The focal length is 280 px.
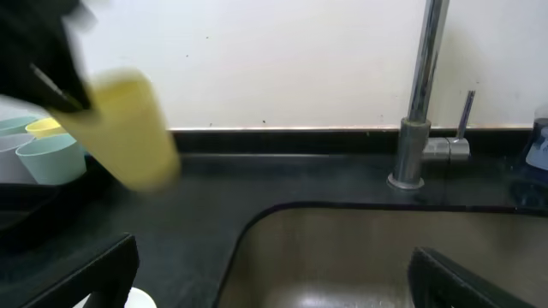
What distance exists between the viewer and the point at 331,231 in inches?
14.64

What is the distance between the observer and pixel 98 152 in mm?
231

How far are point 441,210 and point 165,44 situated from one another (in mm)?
482

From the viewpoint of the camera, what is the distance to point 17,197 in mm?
404

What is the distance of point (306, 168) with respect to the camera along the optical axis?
0.457 metres

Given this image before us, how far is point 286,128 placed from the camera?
49.5cm

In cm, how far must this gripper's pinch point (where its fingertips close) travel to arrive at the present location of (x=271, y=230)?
27.4

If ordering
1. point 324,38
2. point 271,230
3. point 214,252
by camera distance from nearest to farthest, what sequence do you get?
point 214,252 → point 271,230 → point 324,38

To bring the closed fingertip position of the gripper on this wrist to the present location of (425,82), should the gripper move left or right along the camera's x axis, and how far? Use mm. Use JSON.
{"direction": "right", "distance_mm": 186}

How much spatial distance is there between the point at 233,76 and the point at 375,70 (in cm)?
23.0

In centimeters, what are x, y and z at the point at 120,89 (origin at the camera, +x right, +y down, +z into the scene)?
(-13.7, -6.1, 25.2)

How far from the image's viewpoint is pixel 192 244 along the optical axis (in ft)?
1.067

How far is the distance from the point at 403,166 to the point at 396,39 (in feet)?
0.627

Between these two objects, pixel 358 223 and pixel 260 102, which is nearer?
pixel 358 223

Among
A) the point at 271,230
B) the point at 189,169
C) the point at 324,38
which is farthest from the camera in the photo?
the point at 189,169

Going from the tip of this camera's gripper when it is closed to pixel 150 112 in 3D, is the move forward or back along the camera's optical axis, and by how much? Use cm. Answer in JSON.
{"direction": "forward", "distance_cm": 13.9}

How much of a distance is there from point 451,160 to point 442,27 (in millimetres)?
170

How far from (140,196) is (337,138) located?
0.327 m

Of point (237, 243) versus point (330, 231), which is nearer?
point (237, 243)

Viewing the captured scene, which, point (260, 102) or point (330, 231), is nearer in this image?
point (330, 231)

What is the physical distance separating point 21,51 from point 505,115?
587 millimetres

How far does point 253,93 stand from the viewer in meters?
0.482

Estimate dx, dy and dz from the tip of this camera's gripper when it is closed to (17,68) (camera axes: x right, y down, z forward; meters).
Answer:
(-0.159, -0.090, 0.075)

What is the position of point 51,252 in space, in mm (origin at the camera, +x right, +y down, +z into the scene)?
(-261, 114, 328)

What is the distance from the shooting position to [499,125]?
0.446 metres

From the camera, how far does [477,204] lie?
34.5 centimetres

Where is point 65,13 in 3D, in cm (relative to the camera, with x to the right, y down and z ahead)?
(-15.0, -10.4, 20.2)
